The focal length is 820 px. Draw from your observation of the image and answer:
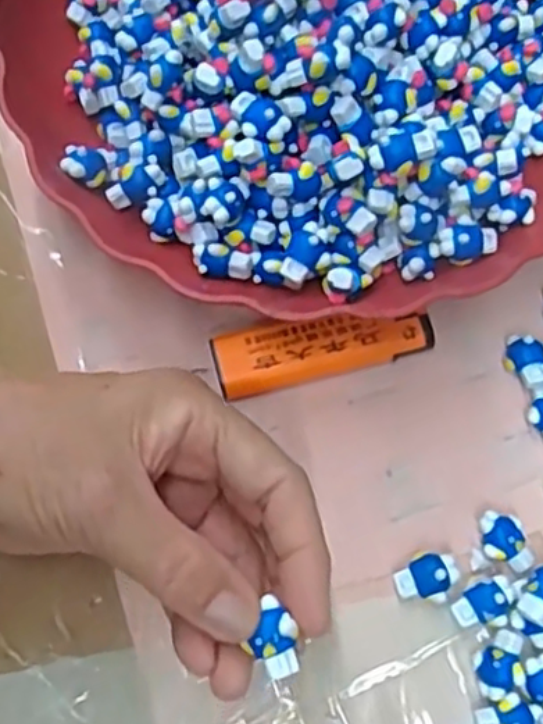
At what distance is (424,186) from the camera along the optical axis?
0.295m

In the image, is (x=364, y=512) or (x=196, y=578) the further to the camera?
(x=364, y=512)

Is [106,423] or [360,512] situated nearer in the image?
[106,423]

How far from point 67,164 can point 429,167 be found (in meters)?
0.131

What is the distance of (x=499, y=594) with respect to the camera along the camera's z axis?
0.917 ft

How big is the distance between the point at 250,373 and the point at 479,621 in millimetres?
116

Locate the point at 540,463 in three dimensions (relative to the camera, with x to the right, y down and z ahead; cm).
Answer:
(9.7, 3.7, 30.2)

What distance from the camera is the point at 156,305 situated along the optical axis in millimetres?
313

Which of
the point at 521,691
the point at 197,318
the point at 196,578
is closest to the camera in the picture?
the point at 196,578

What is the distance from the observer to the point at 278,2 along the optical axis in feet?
0.971

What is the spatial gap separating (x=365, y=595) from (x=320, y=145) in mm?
161

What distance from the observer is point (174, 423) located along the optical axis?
0.239 meters

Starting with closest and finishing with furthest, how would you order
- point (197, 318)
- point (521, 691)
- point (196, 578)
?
point (196, 578) < point (521, 691) < point (197, 318)

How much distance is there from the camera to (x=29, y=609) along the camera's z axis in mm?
286

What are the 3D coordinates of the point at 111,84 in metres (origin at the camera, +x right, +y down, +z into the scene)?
(-0.062, -0.107, 0.312)

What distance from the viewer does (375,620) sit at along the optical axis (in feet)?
0.939

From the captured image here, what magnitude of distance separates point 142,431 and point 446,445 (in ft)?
0.403

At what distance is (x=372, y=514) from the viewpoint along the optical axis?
298 millimetres

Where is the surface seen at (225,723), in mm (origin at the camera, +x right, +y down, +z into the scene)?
(-16, 120, 276)

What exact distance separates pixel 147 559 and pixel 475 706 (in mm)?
131

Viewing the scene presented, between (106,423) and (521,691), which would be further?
(521,691)

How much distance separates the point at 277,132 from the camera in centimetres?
28.7

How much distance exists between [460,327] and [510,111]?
0.084m
